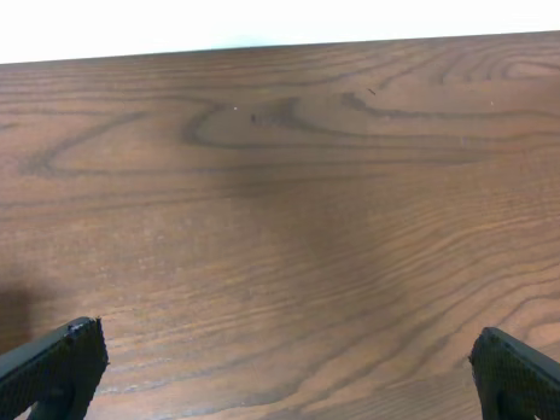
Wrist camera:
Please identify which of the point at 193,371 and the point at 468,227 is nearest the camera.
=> The point at 193,371, it seems.
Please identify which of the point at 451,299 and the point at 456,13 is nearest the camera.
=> The point at 451,299, it seems.
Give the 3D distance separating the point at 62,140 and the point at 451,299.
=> Straight line: 0.392 metres.
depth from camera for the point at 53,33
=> Close to 0.344 metres.
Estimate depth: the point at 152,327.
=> Maybe 0.322 metres.
